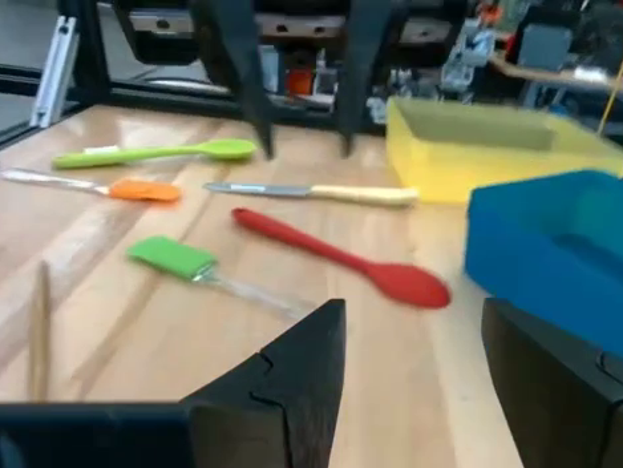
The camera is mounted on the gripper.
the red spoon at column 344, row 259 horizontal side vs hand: Left.
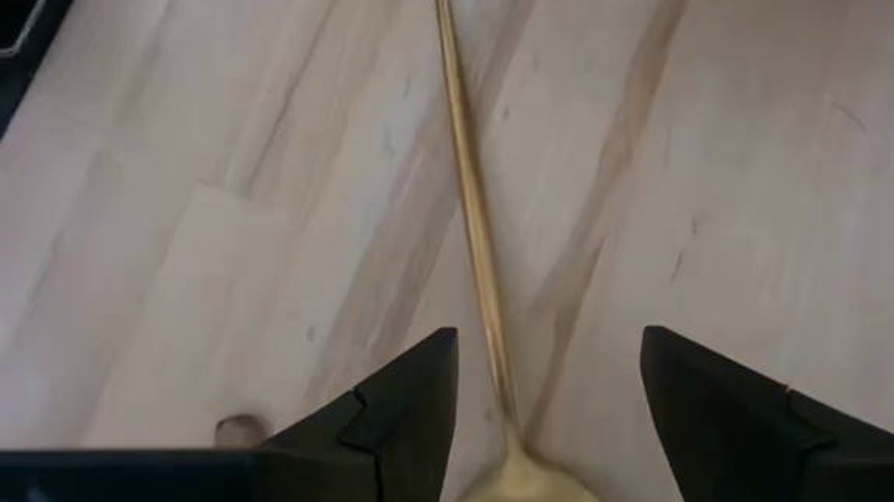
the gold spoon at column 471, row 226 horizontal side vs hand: Left.
